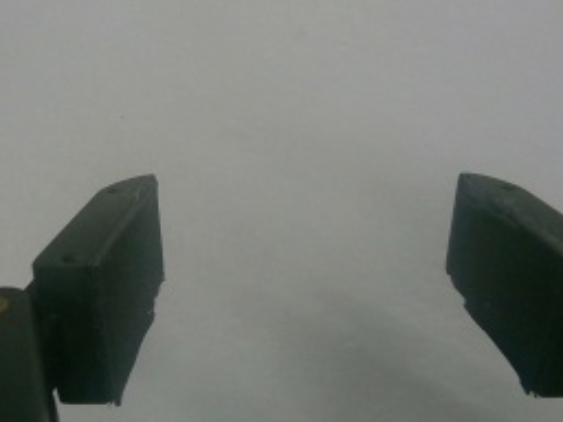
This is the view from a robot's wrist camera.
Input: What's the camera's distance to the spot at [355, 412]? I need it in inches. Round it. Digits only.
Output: 5
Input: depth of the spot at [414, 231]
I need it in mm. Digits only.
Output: 152
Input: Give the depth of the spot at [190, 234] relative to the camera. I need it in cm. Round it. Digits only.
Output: 15
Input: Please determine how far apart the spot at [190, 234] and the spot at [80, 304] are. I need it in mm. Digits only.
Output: 82
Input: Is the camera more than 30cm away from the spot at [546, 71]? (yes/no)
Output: No.
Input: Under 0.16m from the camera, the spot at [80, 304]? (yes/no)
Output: Yes.
